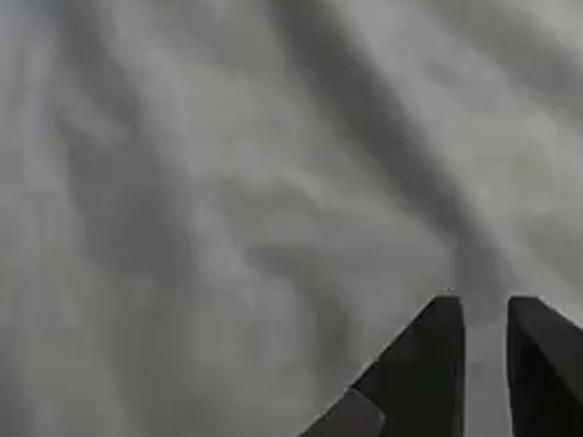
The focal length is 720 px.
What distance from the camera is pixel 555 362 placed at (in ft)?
0.25

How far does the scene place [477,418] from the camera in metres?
0.13

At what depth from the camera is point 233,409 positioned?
0.453ft

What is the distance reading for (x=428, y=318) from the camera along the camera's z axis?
9.4 cm

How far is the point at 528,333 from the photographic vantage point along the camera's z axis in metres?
0.09

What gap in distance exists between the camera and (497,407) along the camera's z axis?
0.442 feet

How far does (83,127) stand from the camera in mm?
150

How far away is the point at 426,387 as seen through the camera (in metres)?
0.07

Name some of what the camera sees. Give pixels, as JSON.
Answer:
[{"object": "grey T-shirt", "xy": [468, 247]}]
